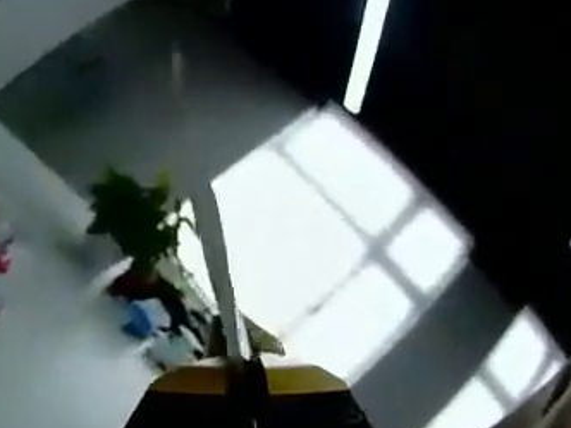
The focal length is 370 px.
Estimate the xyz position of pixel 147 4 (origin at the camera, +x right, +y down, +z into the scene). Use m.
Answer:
(-1.332, -2.113, 3.031)

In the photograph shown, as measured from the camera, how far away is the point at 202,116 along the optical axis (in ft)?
8.932

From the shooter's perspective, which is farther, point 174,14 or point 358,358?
point 174,14

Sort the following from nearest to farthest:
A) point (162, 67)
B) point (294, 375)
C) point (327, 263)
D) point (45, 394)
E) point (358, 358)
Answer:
point (294, 375), point (45, 394), point (358, 358), point (327, 263), point (162, 67)

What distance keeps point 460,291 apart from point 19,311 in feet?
8.836

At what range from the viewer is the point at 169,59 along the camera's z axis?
2848 mm

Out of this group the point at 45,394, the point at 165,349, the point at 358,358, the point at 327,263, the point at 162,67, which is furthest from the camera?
the point at 162,67

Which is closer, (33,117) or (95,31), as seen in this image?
(33,117)

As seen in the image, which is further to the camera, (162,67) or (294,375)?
(162,67)

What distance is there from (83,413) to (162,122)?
8.334ft

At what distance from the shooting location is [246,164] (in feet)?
8.801

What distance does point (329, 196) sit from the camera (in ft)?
8.693

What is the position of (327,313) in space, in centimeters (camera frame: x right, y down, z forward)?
(29.1, 66.2, 236.9)

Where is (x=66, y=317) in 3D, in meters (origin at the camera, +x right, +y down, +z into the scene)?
(-0.426, 0.211, 0.607)

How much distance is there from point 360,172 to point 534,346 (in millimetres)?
2089

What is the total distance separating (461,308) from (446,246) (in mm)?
482

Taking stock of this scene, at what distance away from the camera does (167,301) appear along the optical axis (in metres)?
1.223

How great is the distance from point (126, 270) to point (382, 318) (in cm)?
181.7

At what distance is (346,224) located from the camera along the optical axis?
8.494 ft

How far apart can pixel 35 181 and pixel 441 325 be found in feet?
8.395

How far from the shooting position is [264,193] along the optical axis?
2617 millimetres

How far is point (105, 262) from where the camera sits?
0.985 meters

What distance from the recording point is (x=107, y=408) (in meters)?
0.502
